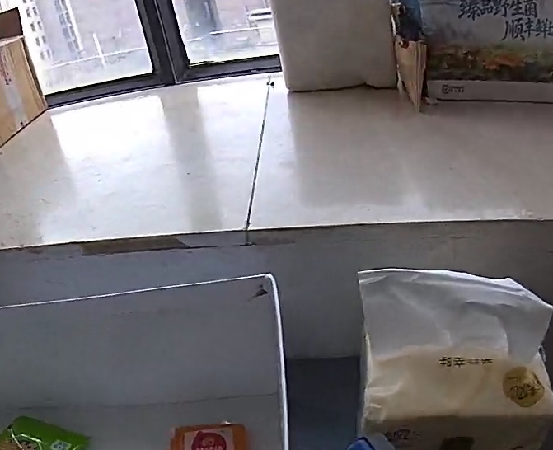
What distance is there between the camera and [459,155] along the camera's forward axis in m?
0.484

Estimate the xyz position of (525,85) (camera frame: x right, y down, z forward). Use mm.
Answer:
(346, -192, 610)

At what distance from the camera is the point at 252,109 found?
672 mm

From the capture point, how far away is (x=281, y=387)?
258 mm

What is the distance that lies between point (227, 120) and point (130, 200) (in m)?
0.221

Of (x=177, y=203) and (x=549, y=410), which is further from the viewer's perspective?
(x=177, y=203)

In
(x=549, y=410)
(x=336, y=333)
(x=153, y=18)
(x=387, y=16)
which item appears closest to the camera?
(x=549, y=410)

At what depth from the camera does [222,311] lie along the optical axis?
35.9 cm

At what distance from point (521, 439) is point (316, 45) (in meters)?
0.550

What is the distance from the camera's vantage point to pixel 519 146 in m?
0.498

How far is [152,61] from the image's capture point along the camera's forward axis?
34.80 inches

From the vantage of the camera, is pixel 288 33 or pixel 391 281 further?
pixel 288 33

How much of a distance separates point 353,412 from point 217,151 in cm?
30.6

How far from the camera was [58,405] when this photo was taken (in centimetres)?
39.4

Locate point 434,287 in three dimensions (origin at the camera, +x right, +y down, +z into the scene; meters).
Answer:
(0.101, 0.035, 0.307)

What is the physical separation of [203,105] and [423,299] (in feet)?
1.654

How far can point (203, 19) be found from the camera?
2.842ft

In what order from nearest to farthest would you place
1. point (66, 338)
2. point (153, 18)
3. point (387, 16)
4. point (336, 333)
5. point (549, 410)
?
point (549, 410), point (66, 338), point (336, 333), point (387, 16), point (153, 18)

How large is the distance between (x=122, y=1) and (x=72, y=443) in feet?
2.555

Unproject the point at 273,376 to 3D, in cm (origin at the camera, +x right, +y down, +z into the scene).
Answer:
(0.0, 11.7, 38.7)

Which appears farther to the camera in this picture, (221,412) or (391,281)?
(221,412)

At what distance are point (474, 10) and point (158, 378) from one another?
1.840ft

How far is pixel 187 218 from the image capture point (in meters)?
0.417
